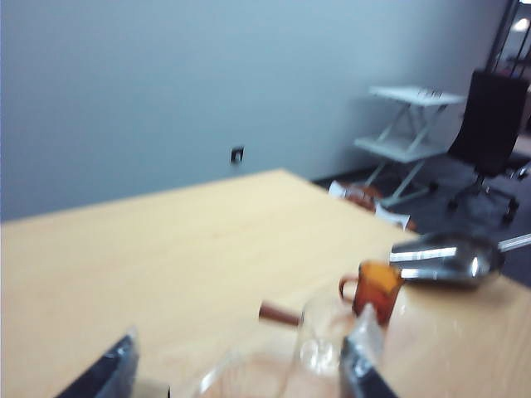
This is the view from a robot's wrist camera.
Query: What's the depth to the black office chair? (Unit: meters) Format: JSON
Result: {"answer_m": 2.633}
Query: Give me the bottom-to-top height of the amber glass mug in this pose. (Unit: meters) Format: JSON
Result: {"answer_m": 0.063}
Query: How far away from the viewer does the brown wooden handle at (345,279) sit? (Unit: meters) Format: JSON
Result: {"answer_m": 0.483}
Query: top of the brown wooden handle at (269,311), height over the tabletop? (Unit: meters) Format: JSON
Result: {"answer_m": 0.048}
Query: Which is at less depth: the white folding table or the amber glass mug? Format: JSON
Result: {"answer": "amber glass mug"}
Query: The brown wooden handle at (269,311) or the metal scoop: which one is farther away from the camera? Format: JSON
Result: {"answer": "metal scoop"}
